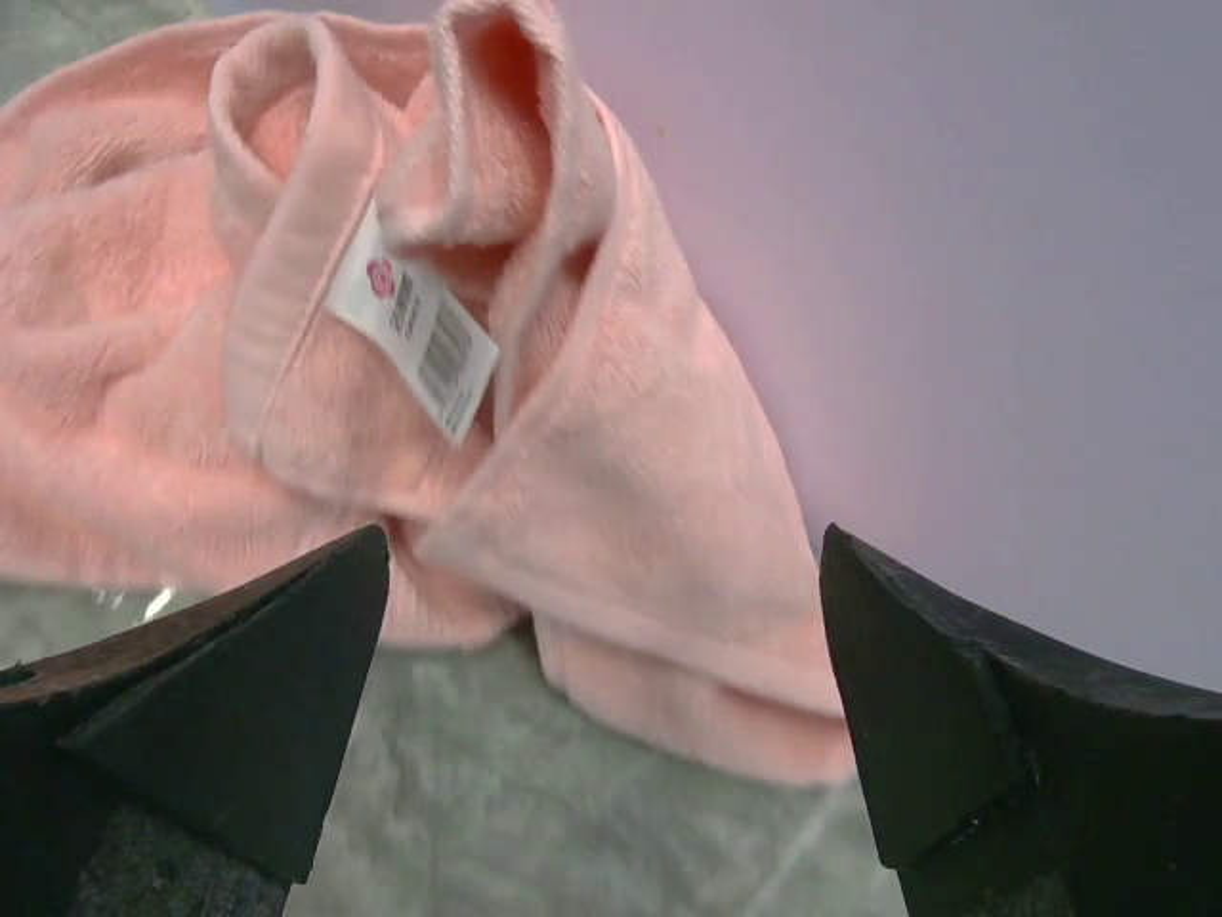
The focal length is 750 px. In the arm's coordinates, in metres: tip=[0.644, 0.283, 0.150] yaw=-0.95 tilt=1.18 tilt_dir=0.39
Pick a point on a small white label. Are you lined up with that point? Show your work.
Small white label: at (367, 304)
Where the gripper would land, going straight down: (459, 581)
Offset right in the picture ≈ -0.043 m
Offset up in the picture ≈ 0.057 m
Picture right, in the arm's axes = (cos(yaw), sin(yaw)) = (cos(-0.95), sin(-0.95)) = (0.582, -0.813)
Picture up, in the arm's axes = (-sin(yaw), cos(yaw)) = (0.813, 0.582)
Move = offset right × picture right + offset up × picture up = -0.043 × (0.582, -0.813) + 0.057 × (0.813, 0.582) = (0.021, 0.068) m
Target = tip + move = (0.644, 0.283) + (0.021, 0.068) = (0.665, 0.351) m
Length of the move = √(0.021² + 0.068²) = 0.071 m
Lined up (within 0.02 m)? 0.071 ≥ 0.02, so no
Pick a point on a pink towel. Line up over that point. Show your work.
Pink towel: at (201, 476)
Where the gripper would land, going straight down: (459, 581)
Offset right in the picture ≈ -0.074 m
Offset up in the picture ≈ 0.026 m
Picture right, in the arm's axes = (cos(yaw), sin(yaw)) = (cos(-0.95), sin(-0.95)) = (0.582, -0.813)
Picture up, in the arm's axes = (-sin(yaw), cos(yaw)) = (0.813, 0.582)
Move = offset right × picture right + offset up × picture up = -0.074 × (0.582, -0.813) + 0.026 × (0.813, 0.582) = (-0.022, 0.075) m
Target = tip + move = (0.644, 0.283) + (-0.022, 0.075) = (0.622, 0.358) m
Length of the move = √((-0.022)² + 0.075²) = 0.078 m
Lined up before the move (within 0.02 m)? 0.078 ≥ 0.02, so no
